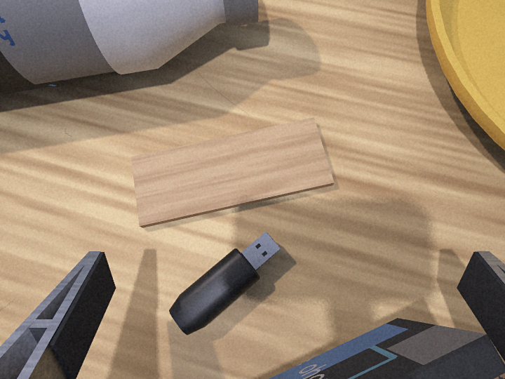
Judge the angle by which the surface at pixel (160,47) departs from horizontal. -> 87 deg.
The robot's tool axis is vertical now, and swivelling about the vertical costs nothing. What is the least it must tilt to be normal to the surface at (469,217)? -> 0 deg.
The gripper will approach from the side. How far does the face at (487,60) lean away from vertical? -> 90 deg.
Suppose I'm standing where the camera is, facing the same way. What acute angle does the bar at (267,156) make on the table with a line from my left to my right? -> 13 deg.
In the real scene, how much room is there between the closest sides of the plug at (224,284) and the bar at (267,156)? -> 1.4 centimeters.
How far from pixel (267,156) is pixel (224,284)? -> 5.3 centimeters.
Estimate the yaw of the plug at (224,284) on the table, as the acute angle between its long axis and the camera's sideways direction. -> 40 deg.
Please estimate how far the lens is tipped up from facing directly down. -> 17 deg.
